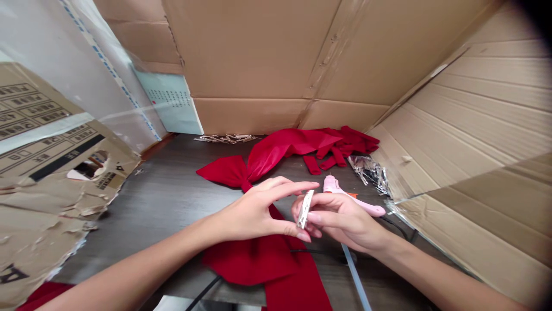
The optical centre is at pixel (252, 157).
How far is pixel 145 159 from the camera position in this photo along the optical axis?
388 millimetres

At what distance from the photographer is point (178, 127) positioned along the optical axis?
1.633 ft

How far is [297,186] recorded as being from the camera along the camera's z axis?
17.6 centimetres

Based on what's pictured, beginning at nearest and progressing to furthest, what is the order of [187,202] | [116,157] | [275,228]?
[275,228]
[187,202]
[116,157]

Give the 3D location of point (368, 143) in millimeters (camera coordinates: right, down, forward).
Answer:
(368, -57, 441)

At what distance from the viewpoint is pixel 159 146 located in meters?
0.463

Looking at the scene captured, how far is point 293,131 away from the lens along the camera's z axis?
0.426 m

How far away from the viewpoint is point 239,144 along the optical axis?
475 millimetres

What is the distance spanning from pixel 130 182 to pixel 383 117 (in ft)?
2.514

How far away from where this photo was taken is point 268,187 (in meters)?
0.186

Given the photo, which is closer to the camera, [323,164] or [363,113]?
[323,164]

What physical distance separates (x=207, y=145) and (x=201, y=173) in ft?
0.505

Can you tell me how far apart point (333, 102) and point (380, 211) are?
40.5 centimetres

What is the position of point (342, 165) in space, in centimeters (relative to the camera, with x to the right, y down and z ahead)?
(26.5, 3.0, 40.7)

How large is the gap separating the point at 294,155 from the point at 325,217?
0.995ft

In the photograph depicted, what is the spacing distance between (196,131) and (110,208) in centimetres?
35.2

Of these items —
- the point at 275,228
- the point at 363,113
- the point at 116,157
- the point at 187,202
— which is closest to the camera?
the point at 275,228

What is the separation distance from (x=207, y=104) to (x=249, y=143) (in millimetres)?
203

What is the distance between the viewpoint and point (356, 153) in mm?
491

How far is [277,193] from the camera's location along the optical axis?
0.559 ft

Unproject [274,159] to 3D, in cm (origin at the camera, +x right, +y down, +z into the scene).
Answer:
(6.2, 0.7, 37.2)

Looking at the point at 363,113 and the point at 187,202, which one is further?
the point at 363,113
